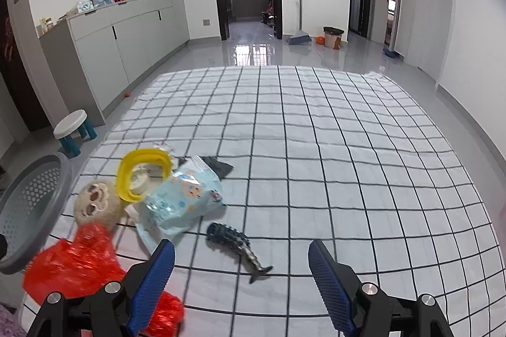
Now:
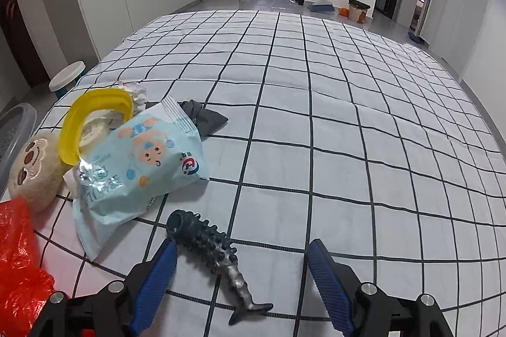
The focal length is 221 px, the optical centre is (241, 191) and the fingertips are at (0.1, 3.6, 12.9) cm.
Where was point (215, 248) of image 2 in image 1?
[237, 240]
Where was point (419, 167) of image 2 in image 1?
[367, 179]
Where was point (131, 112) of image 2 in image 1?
[167, 165]
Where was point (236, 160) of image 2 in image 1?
[242, 192]
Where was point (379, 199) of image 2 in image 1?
[335, 204]
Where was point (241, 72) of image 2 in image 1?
[237, 130]
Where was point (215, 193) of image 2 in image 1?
[231, 212]
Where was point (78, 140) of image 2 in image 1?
[128, 184]
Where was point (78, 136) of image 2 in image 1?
[128, 181]
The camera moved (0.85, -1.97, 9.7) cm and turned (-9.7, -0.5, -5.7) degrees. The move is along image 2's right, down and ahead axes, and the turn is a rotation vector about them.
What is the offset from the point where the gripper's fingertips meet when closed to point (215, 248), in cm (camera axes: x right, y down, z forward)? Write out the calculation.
In image 1: (237, 240)
Lens distortion: small
With the camera's turn undone = (237, 240) rotated by (9.7, 0.5, 5.7) degrees = (236, 201)
Parallax in y = 201 - 248 = -47 px
Pixels from centre = 201 - 191 = 10 px
Depth = (focal length * move down - pixels from centre * move ahead) / parallax = (221 * (-1.97) - 10 * 9.7) / (-47) = (-435.37 - 97) / (-47) = -532.37 / (-47) = 11.3 cm
Right of the camera = (x - centre x) * depth / focal length = (215 - 241) * 11.3 / 221 = -1.3 cm
Down from the camera = (y - centre y) * depth / focal length = (248 - 191) * 11.3 / 221 = 2.9 cm
From the fingertips = (right, down, depth) - fingertips = (-1.3, 2.9, 11.3) - (0.1, 3.6, 12.9) = (-1.4, -0.7, -1.6) cm
Would closing now pinch that exact spot? maybe
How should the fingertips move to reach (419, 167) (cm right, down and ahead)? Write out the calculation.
In image 1: (367, 179)
Lens distortion: too large to triangulate
Depth: about 15.0 cm
Right of the camera: about 16.0 cm
Down from the camera: about -2.1 cm
From the fingertips = (right, down, depth) - fingertips = (16.0, -2.1, 15.0) - (0.1, 3.6, 12.9) = (15.9, -5.7, 2.1) cm
Would closing now pinch that exact spot? no
